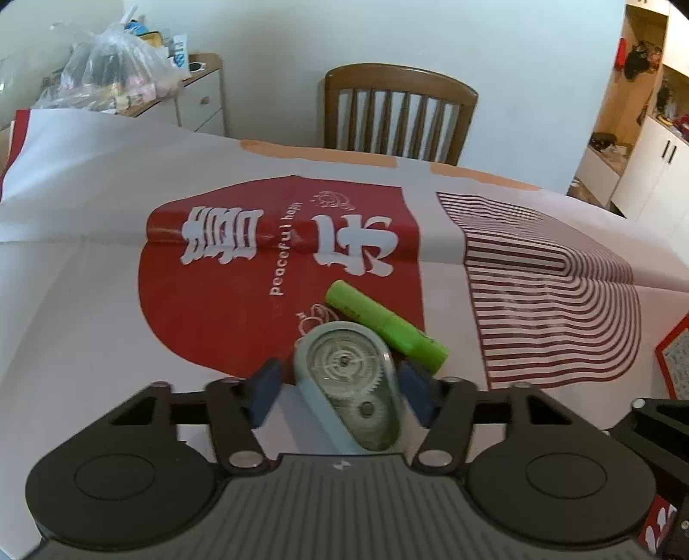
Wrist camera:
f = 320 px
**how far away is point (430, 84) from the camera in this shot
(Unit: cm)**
Roughly 77.9 cm from the viewpoint.

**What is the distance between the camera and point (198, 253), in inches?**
I'd say 8.8 in.

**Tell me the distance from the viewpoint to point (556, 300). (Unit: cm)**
That's 21.8 cm.

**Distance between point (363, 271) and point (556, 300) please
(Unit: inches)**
Approximately 6.3 in.

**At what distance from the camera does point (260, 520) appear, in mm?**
42 mm, roughly.

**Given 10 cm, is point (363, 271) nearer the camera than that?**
no

